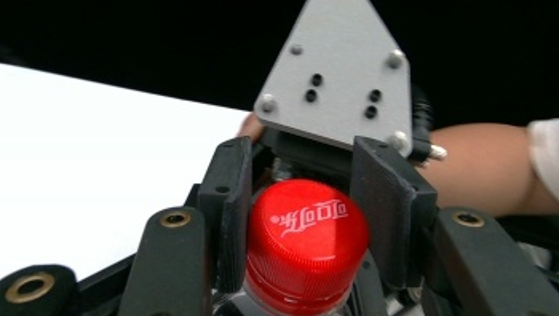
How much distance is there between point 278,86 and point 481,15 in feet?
2.839

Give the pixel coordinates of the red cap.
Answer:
(304,241)

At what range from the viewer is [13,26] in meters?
1.015

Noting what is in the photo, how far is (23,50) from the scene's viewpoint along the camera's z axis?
1.059 metres

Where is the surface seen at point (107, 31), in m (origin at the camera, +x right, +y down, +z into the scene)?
(-0.478, -0.354, 0.966)

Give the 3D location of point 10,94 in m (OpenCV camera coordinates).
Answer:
(-0.358, -0.084, 0.459)

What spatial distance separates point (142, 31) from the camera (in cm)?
94.6

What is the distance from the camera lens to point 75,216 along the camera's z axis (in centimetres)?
33.7

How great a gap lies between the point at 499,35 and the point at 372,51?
87.3 cm

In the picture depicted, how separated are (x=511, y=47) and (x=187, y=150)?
2.683 ft

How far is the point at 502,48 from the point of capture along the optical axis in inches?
32.77

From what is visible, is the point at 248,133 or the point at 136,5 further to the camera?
the point at 136,5

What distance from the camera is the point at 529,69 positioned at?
2.802 feet

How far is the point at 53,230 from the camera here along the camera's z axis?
321 mm

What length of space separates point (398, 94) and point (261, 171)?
75 mm

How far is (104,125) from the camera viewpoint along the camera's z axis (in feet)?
1.473

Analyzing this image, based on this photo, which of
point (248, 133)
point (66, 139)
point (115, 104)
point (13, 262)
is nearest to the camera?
point (248, 133)

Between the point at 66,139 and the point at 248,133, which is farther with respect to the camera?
the point at 66,139
